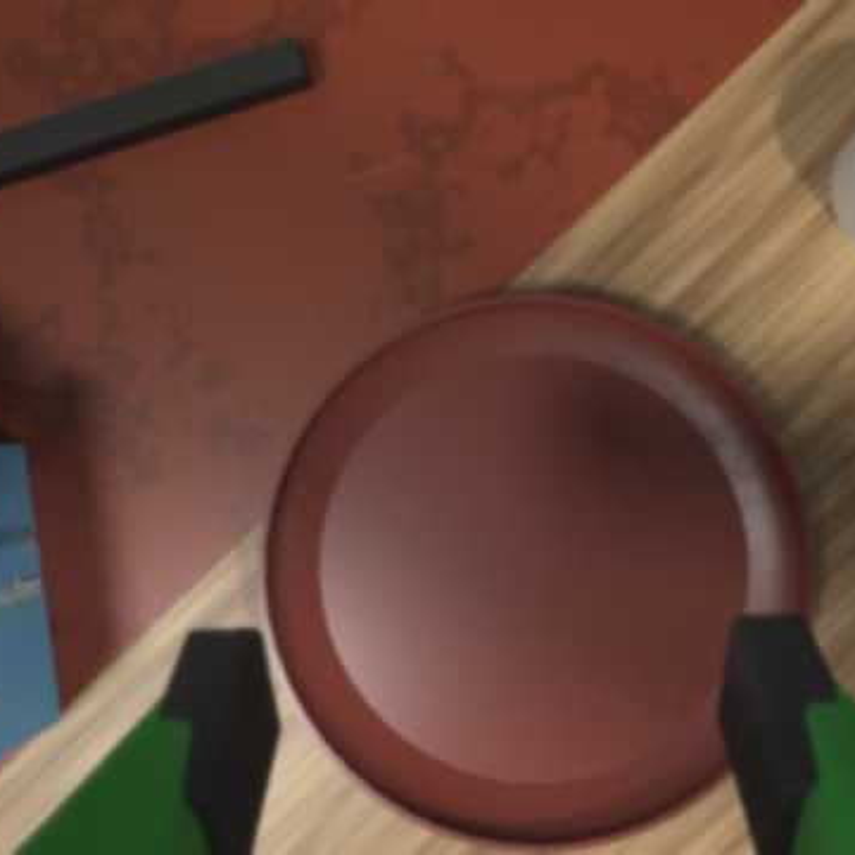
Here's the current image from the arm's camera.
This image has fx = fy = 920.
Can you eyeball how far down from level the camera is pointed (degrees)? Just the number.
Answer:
82
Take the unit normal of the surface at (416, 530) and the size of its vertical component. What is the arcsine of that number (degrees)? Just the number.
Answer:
90
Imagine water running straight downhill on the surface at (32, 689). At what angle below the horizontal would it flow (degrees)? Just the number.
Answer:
90
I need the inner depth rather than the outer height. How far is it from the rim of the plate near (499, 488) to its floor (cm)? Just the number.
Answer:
0.9
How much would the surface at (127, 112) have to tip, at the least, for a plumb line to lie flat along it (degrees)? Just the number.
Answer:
90
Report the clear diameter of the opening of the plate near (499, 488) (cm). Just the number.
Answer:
13.4
